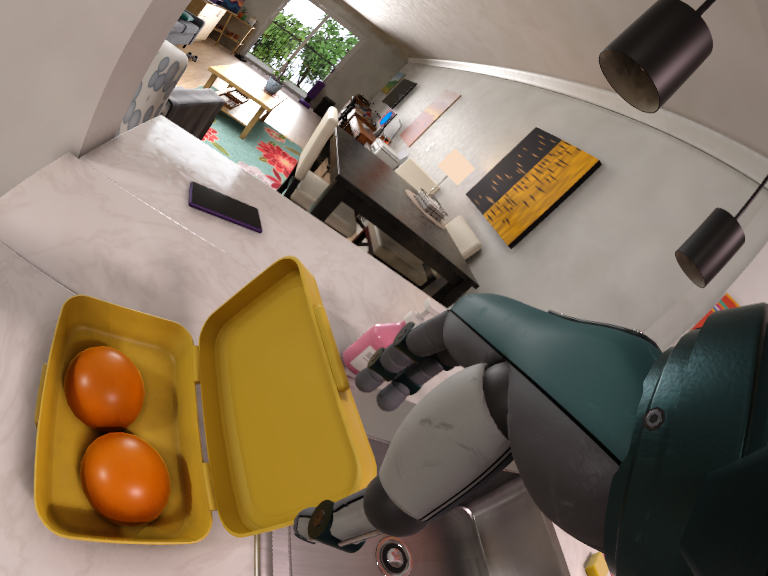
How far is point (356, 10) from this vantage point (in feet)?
18.77

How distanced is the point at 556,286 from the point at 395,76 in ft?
23.18

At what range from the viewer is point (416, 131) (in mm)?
3956

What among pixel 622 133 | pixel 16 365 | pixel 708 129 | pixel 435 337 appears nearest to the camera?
pixel 435 337

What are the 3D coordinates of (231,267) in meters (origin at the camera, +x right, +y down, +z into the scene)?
(-0.228, -0.031, 0.490)

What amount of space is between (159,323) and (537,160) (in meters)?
2.27

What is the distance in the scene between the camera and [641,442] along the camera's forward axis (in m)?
0.04

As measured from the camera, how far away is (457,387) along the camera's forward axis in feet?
0.27

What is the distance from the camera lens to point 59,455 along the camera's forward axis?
166 millimetres

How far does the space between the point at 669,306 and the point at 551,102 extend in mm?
1919

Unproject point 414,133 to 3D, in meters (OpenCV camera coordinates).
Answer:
(0.371, -1.878, 3.970)

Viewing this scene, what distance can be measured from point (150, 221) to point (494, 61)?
148.20 inches

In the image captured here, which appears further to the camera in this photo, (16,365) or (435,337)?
(16,365)

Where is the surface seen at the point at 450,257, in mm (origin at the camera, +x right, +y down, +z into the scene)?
(328, -151, 1704)

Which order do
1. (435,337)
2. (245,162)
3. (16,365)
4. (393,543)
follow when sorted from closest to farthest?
(435,337) → (16,365) → (393,543) → (245,162)

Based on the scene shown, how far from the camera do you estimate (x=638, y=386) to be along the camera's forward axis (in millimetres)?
49

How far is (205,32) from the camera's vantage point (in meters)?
4.71

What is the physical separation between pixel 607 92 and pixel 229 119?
362.5 centimetres

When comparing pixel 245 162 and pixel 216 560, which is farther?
pixel 245 162

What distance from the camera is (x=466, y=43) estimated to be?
10.369 ft

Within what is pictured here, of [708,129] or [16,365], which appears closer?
[16,365]

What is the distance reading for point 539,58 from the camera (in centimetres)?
214.1

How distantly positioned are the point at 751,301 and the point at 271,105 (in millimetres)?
3889
